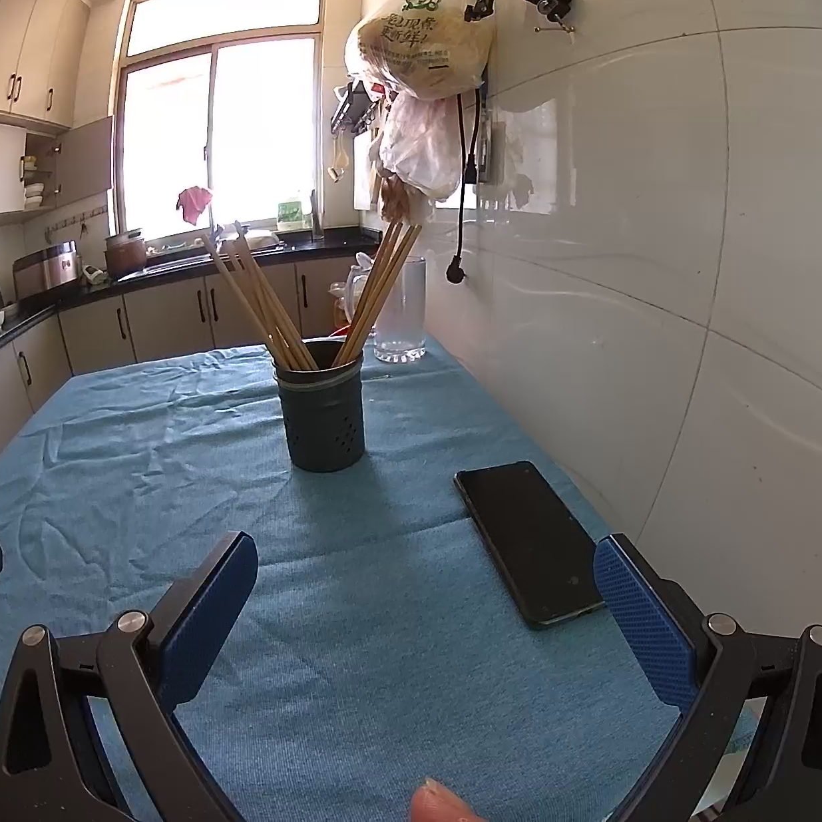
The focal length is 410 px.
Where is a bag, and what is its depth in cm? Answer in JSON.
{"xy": [419, 141], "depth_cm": 69.0}
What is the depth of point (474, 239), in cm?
73.2
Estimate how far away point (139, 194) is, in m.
1.52
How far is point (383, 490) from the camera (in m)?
0.34
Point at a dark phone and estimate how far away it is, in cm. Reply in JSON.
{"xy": [541, 550], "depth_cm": 27.1}
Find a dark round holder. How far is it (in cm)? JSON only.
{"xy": [319, 403], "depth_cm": 32.8}
